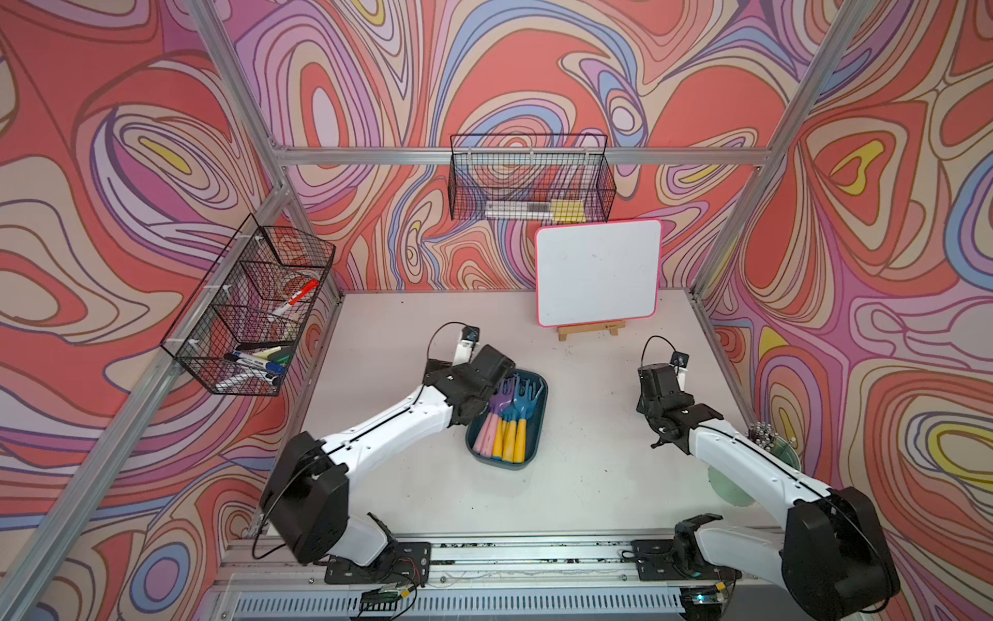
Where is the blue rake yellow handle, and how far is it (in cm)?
(525, 402), 90.8 cm
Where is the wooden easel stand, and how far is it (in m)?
(562, 331), 1.078 m
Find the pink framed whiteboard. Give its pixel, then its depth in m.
(595, 272), 1.036 m
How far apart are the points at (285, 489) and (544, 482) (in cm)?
56.3
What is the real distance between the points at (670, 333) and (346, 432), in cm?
95.8
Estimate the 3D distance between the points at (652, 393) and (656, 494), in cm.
29.0
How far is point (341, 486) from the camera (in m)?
0.412
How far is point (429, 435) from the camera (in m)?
0.554
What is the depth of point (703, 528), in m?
0.643
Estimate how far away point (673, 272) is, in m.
1.229
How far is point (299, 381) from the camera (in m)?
1.054
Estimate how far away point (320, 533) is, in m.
0.423
